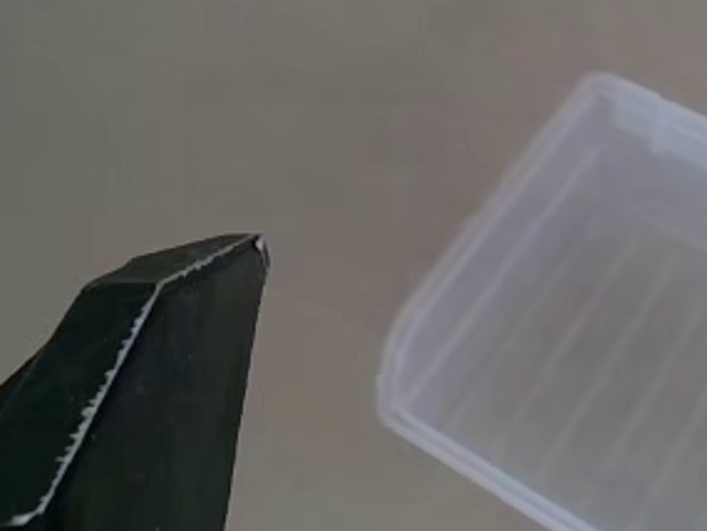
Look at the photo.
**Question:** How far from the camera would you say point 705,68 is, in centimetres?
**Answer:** 29.2 cm

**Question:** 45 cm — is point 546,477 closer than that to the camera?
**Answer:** yes

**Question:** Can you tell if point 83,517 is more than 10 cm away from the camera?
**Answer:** no

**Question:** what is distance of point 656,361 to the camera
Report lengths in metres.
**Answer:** 0.252 m

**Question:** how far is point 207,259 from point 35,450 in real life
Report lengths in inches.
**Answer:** 1.1 in

